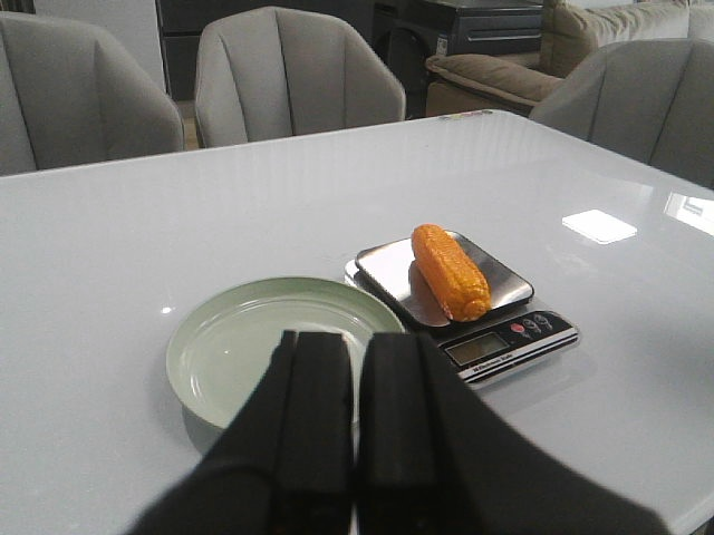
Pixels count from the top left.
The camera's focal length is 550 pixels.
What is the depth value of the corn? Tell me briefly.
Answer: It's 46.6cm away.
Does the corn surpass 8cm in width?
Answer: No.
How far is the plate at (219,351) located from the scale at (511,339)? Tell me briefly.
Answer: Roughly 25.4cm.
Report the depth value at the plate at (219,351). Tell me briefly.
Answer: 46.9cm.
